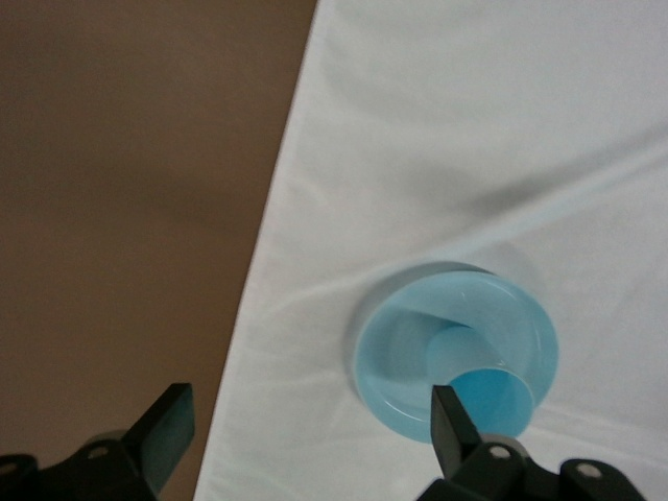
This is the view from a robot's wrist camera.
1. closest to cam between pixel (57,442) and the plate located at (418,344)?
plate located at (418,344)
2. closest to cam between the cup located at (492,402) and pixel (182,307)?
cup located at (492,402)
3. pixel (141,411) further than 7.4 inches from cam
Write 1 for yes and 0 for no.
1
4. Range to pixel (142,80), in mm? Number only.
320
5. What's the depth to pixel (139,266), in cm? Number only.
37.1
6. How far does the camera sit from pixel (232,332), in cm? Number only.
38.8
